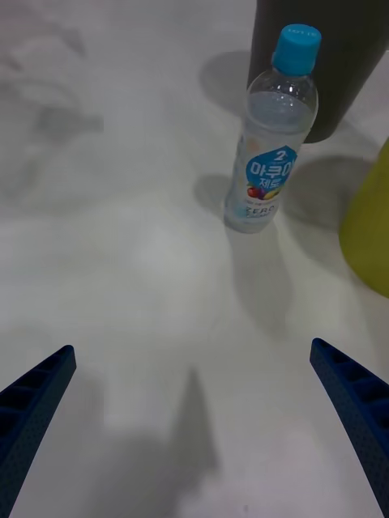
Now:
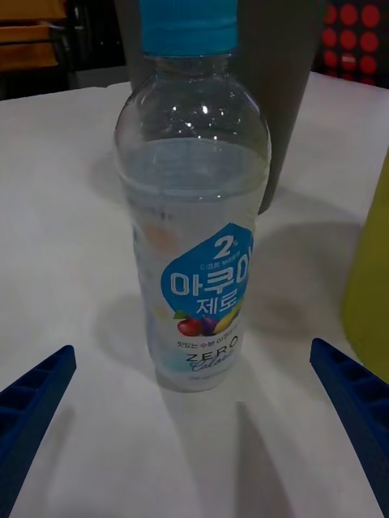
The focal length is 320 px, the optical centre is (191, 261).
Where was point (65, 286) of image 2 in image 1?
[178, 158]
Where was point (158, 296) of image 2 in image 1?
[242, 172]
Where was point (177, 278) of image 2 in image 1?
[255, 165]
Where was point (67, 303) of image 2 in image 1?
[179, 169]
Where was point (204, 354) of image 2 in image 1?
[255, 209]
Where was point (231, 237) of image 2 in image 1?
[284, 152]
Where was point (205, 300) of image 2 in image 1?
[264, 179]
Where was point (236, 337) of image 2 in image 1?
[273, 207]
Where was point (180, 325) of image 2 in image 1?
[248, 190]
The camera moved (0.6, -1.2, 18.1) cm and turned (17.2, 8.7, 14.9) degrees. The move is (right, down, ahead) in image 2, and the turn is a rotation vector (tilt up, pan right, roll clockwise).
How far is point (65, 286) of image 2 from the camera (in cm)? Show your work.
In image 1: (178, 158)
Lens distortion: small
With the camera's turn undone = (178, 158) rotated by (-17.2, -8.7, -14.9) degrees = (117, 268)
Disparity in x = 117 − 65 = 52 px
Pixels from centre = 117 − 191 = -74 px
Depth = (focal length × move right − pixels from centre × move ahead) ÷ disparity = (320 × 0.6 − (-74) × 18.1) ÷ 52 = (192 − (-1339.4)) ÷ 52 = 1531.4 ÷ 52 = 29.5 cm
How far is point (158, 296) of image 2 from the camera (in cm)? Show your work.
In image 1: (242, 172)
Lens distortion: small
With the camera's turn undone = (242, 172) rotated by (-17.2, -8.7, -14.9) degrees = (181, 266)
Disparity in y = 266 − 296 = -30 px
Pixels from centre = 266 − 261 = 5 px
Depth = (focal length × move down − pixels from centre × move ahead) ÷ disparity = (320 × (-1.2) − 5 × 18.1) ÷ (-30) = (-384 − 90.5) ÷ (-30) = -474.5 ÷ (-30) = 15.8 cm
